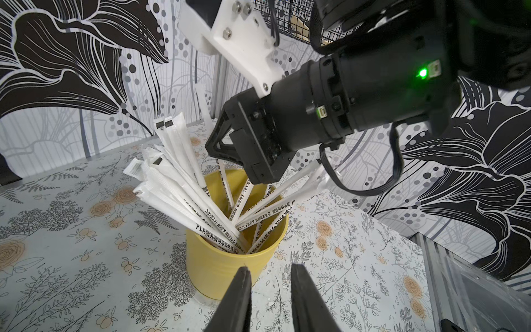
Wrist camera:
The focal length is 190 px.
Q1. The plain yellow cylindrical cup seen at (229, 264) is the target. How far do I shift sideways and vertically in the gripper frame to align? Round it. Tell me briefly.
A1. Shift 4cm to the left and 7cm down.

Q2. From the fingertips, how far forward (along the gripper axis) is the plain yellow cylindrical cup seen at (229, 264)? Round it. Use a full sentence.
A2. Moving straight along its axis, the tool tip reaches the level of the plain yellow cylindrical cup seen at (229, 264) after 6cm.

